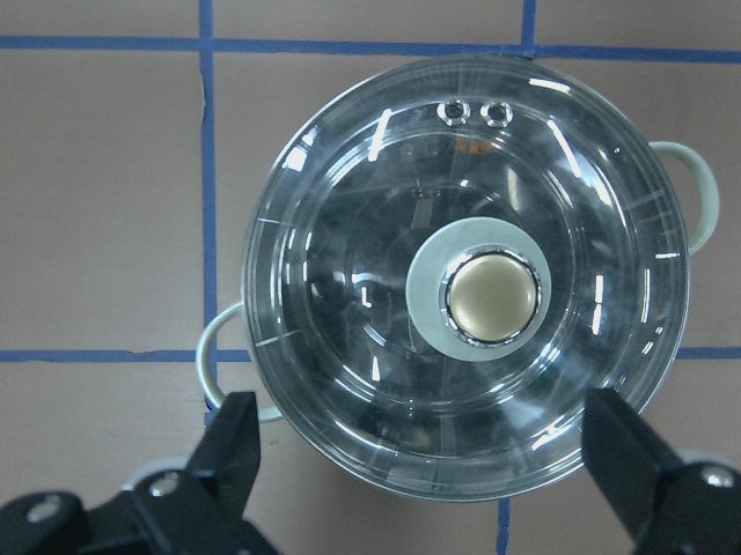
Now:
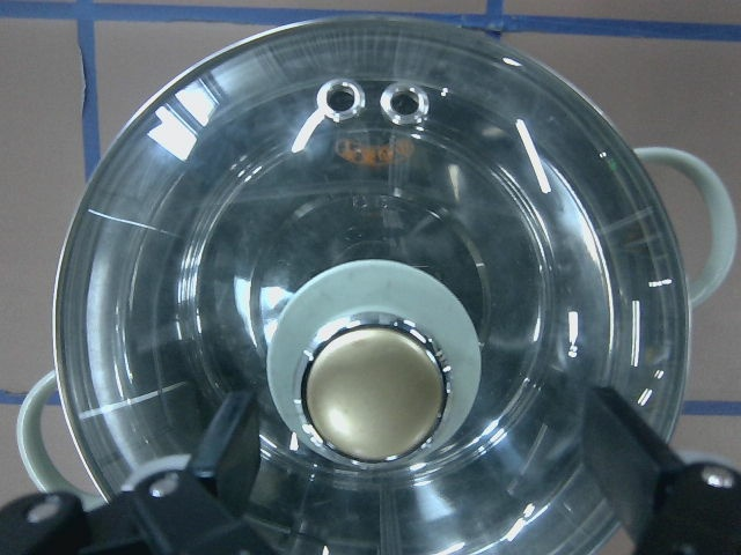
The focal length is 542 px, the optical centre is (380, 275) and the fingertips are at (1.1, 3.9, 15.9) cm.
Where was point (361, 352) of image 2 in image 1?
[484, 270]
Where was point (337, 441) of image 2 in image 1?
[471, 331]
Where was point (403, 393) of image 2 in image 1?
[513, 294]
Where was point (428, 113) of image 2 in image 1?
[512, 120]
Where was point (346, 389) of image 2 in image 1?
[476, 295]
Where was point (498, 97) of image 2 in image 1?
[554, 110]
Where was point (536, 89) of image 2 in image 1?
[581, 104]
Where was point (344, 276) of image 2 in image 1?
[459, 228]
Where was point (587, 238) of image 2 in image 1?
[614, 212]
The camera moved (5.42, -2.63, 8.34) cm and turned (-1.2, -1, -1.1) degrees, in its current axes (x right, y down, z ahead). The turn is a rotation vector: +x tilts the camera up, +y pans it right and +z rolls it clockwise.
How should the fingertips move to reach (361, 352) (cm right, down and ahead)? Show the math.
In image 1: (484, 270)
Lens distortion: small
Without the rotation = (484, 270) rotated by (1.2, 1, 1.1) degrees = (494, 261)
Parallax in x = 494 - 361 = 133 px
Pixels from centre = 494 - 380 = 114 px
Depth = (focal length × move right - pixels from centre × move ahead) / parallax = (542 × 5.42 - 114 × 8.34) / 133 = (2937.64 - 950.76) / 133 = 1986.88 / 133 = 14.9 cm
Right of the camera = (x - centre x) × depth / focal length = (361 - 380) × 14.9 / 542 = -0.5 cm
Down from the camera = (y - centre y) × depth / focal length = (352 - 275) × 14.9 / 542 = 2.1 cm
From the fingertips = (right, down, depth) - fingertips = (-0.5, 2.1, 14.9) - (1.1, 3.9, 15.9) = (-1.6, -1.8, -1.0) cm
Would the fingertips close on that exact spot? no
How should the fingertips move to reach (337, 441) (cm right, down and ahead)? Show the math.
In image 1: (471, 331)
Lens distortion: small
Without the rotation = (471, 331) rotated by (1.2, 1, 1.1) degrees = (480, 322)
Parallax in x = 480 - 337 = 143 px
Pixels from centre = 480 - 380 = 100 px
Depth = (focal length × move right - pixels from centre × move ahead) / parallax = (542 × 5.42 - 100 × 8.34) / 143 = (2937.64 - 834) / 143 = 2103.64 / 143 = 14.7 cm
Right of the camera = (x - centre x) × depth / focal length = (337 - 380) × 14.7 / 542 = -1.2 cm
Down from the camera = (y - centre y) × depth / focal length = (441 - 275) × 14.7 / 542 = 4.5 cm
From the fingertips = (right, down, depth) - fingertips = (-1.2, 4.5, 14.7) - (1.1, 3.9, 15.9) = (-2.3, 0.6, -1.2) cm
Would the fingertips close on that exact spot? maybe
